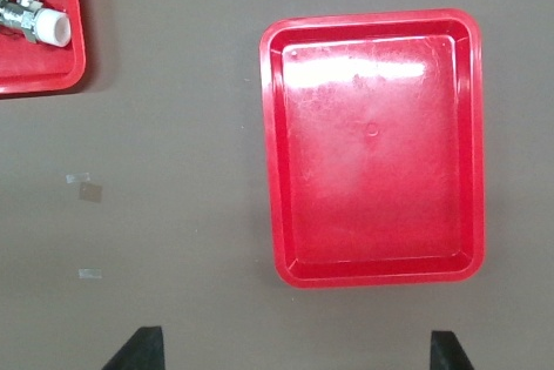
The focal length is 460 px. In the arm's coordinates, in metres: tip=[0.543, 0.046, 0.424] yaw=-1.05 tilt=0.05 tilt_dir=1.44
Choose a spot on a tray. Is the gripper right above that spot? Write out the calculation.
Tray: pixel (373, 95)
Where the gripper would land: (332, 191)
Offset right in the picture ~ 0.054 m
Offset up in the picture ~ 0.122 m
Picture right, in the arm's axes = (cos(yaw), sin(yaw)) = (cos(-1.05), sin(-1.05)) = (0.498, -0.867)
Picture up, in the arm's axes = (-sin(yaw), cos(yaw)) = (0.867, 0.498)
Move = offset right * picture right + offset up * picture up = 0.054 * (0.498, -0.867) + 0.122 * (0.867, 0.498) = (0.133, 0.014) m
Goal = tip + move = (0.543, 0.046) + (0.133, 0.014) = (0.676, 0.060) m
Length of the move = sqrt(0.133**2 + 0.014**2) = 0.134 m
Lined up (within 0.02 m)? 0.134 >= 0.02, so no
